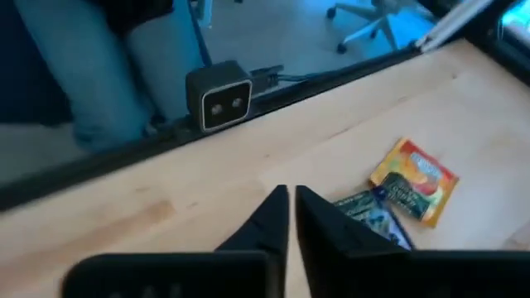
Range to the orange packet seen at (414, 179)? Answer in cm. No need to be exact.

25 cm.

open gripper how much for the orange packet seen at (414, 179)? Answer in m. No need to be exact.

0.07 m.

